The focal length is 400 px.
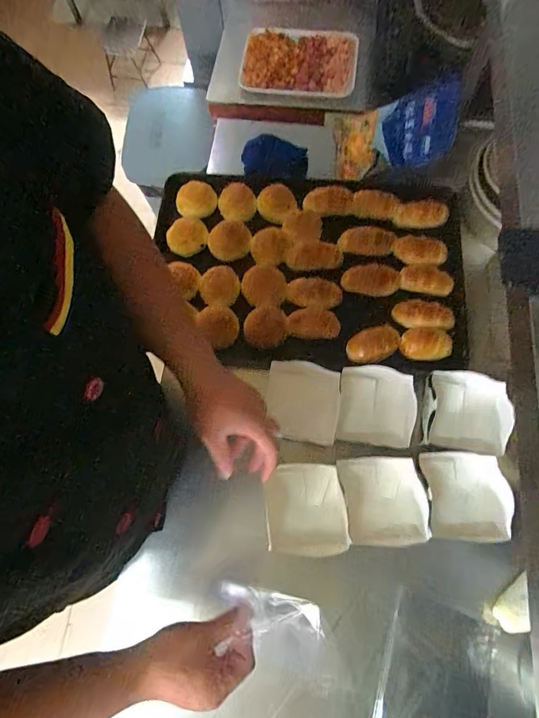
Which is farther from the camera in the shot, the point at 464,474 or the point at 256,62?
the point at 256,62

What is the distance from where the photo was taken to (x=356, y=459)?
63.7cm

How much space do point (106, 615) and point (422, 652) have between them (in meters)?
0.501

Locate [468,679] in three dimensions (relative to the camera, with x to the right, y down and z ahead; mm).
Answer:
(292, 469, 584)

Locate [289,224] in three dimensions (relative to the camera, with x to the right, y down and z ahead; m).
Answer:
(0.038, -0.262, 0.778)

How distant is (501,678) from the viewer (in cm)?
57.7

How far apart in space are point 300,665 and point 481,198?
2.730 feet

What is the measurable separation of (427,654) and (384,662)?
0.247 feet

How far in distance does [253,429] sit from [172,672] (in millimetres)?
260

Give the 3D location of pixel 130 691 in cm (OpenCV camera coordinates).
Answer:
(-13.7, 32.8, 39.5)

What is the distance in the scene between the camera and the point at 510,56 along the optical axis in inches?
27.42

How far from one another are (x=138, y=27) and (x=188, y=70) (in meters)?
0.488

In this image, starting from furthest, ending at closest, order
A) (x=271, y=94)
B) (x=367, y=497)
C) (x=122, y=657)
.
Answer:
(x=271, y=94) > (x=367, y=497) > (x=122, y=657)

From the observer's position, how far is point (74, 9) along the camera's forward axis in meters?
2.054

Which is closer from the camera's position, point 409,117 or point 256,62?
point 409,117

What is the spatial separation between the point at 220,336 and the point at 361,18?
91.6 centimetres

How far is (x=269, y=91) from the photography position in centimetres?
89.2

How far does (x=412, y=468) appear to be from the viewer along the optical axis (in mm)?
630

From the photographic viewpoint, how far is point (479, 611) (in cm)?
60.9

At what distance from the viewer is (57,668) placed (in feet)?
1.293

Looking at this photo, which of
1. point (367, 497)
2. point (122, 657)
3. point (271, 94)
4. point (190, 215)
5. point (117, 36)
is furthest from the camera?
point (117, 36)

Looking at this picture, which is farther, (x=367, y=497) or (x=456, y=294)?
(x=456, y=294)

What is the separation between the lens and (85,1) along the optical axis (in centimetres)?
202.1
